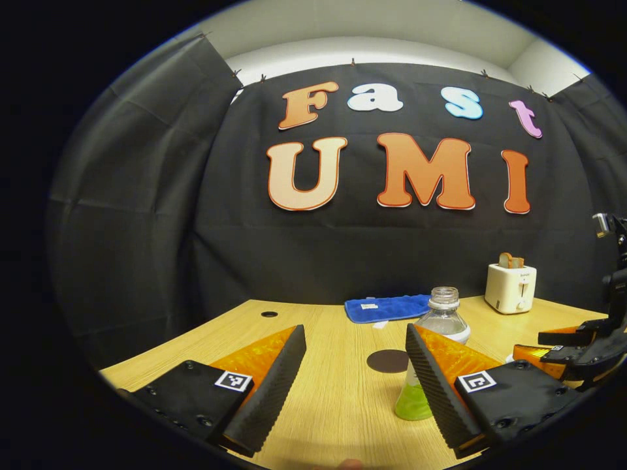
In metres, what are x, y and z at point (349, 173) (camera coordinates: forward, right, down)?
(0.684, 0.118, -0.239)

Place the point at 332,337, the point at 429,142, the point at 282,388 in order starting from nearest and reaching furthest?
the point at 282,388 < the point at 332,337 < the point at 429,142

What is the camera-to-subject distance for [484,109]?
517mm

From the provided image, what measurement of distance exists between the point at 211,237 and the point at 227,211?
14.2 centimetres

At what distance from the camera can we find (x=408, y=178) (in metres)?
0.631

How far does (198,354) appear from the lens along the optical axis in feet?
1.028

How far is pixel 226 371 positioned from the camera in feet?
0.246

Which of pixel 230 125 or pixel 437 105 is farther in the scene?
pixel 230 125

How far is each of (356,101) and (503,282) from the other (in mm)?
949

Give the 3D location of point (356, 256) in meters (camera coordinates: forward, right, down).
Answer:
(0.683, 0.142, 0.083)

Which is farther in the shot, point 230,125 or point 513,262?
point 230,125

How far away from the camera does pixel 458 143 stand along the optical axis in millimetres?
567

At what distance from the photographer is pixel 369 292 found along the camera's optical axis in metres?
0.676

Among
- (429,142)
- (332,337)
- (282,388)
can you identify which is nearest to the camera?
(282,388)

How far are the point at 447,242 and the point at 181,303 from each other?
40.86 inches

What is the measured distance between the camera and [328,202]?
70.4 centimetres

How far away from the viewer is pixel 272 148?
754 millimetres

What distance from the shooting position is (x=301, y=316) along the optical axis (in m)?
0.587

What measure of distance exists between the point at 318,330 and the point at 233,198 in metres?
0.623

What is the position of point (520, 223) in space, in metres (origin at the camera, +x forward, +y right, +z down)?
(0.508, 0.783, -0.057)

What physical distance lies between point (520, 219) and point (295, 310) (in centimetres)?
93.3

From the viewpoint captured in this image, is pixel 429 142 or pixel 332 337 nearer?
pixel 332 337

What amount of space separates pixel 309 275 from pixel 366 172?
0.452 m
